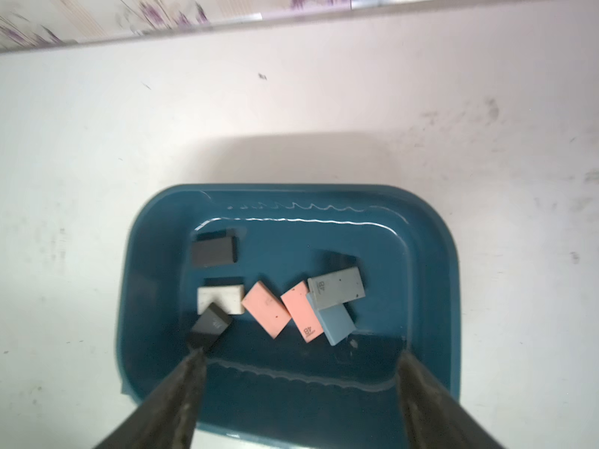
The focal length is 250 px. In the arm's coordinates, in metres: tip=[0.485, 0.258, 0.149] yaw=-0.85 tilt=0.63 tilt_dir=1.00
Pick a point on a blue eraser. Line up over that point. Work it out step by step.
Blue eraser: at (334, 318)
Where the gripper would land: (325, 310)
Gap right in the picture ≈ 0.007 m
Gap up in the picture ≈ -0.007 m
Picture right, in the arm's axes = (cos(yaw), sin(yaw)) = (cos(-0.85), sin(-0.85)) = (0.660, -0.751)
Picture up, in the arm's axes = (-sin(yaw), cos(yaw)) = (0.751, 0.660)
Move = gap right × picture right + gap up × picture up = 0.007 × (0.660, -0.751) + (-0.007) × (0.751, 0.660) = (-0.001, -0.010) m
Target = tip + move = (0.485, 0.258) + (-0.001, -0.010) = (0.484, 0.248) m
Distance to move = √((-0.001)² + (-0.010)²) = 0.010 m
Lined up to begin with (within 0.02 m)? 0.010 < 0.02, so yes
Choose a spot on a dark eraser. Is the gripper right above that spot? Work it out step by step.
Dark eraser: at (212, 253)
Where the gripper would land: (325, 310)
Gap right in the picture ≈ -0.112 m
Gap up in the picture ≈ 0.044 m
Picture right, in the arm's axes = (cos(yaw), sin(yaw)) = (cos(-0.85), sin(-0.85)) = (0.660, -0.751)
Picture up, in the arm's axes = (-sin(yaw), cos(yaw)) = (0.751, 0.660)
Move = gap right × picture right + gap up × picture up = -0.112 × (0.660, -0.751) + 0.044 × (0.751, 0.660) = (-0.041, 0.113) m
Target = tip + move = (0.485, 0.258) + (-0.041, 0.113) = (0.444, 0.371) m
Distance to move = √((-0.041)² + 0.113²) = 0.120 m
Lined up (within 0.02 m)? 0.120 ≥ 0.02, so no
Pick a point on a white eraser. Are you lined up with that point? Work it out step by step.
White eraser: at (227, 295)
Where the gripper would land: (325, 310)
Gap right in the picture ≈ -0.094 m
Gap up in the picture ≈ 0.007 m
Picture right, in the arm's axes = (cos(yaw), sin(yaw)) = (cos(-0.85), sin(-0.85)) = (0.660, -0.751)
Picture up, in the arm's axes = (-sin(yaw), cos(yaw)) = (0.751, 0.660)
Move = gap right × picture right + gap up × picture up = -0.094 × (0.660, -0.751) + 0.007 × (0.751, 0.660) = (-0.057, 0.075) m
Target = tip + move = (0.485, 0.258) + (-0.057, 0.075) = (0.428, 0.333) m
Distance to move = √((-0.057)² + 0.075²) = 0.094 m
Lined up (within 0.02 m)? 0.094 ≥ 0.02, so no
